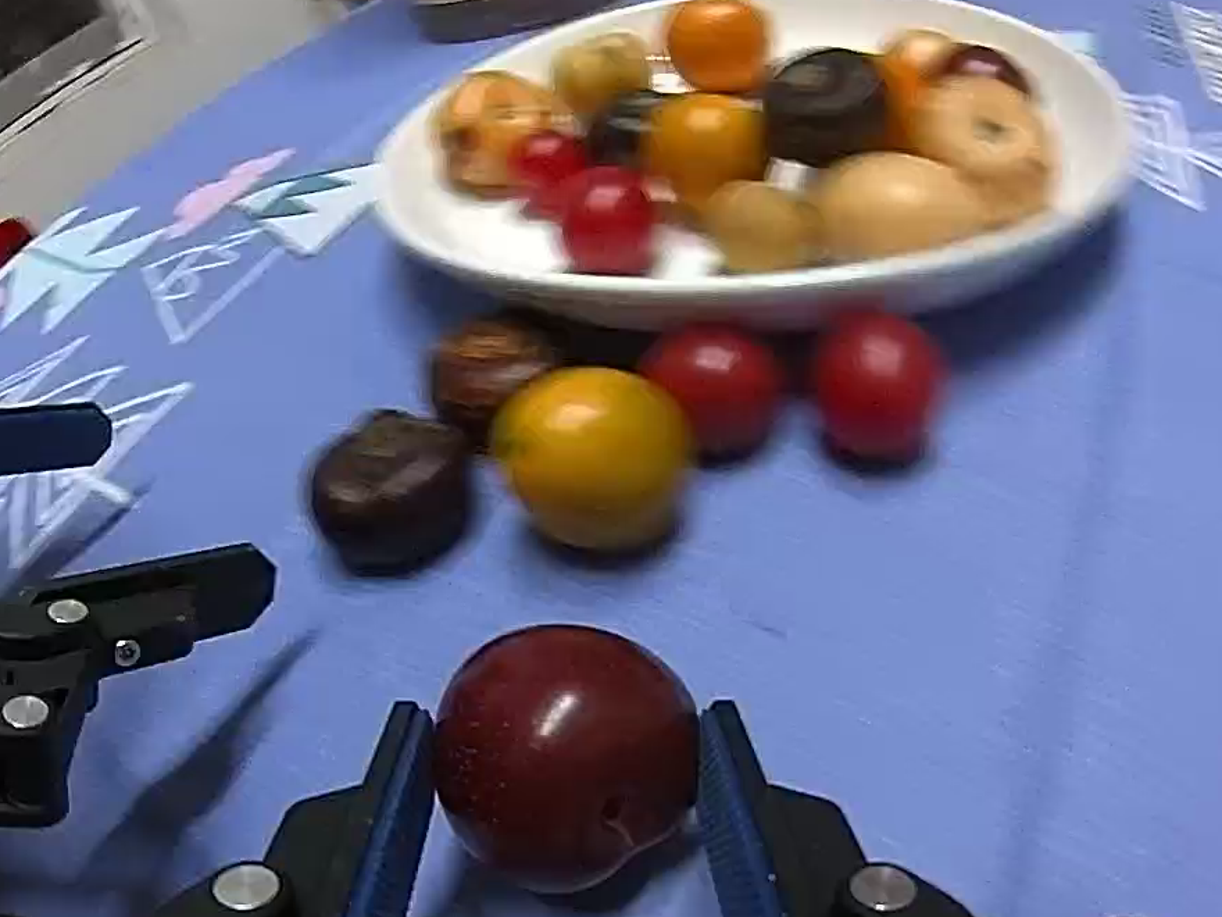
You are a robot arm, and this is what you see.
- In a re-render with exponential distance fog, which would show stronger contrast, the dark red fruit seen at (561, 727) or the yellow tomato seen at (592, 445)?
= the dark red fruit
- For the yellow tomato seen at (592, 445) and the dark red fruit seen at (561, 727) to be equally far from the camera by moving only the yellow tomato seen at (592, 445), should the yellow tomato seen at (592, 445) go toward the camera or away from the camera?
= toward the camera
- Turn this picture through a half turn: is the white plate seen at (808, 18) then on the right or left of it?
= left
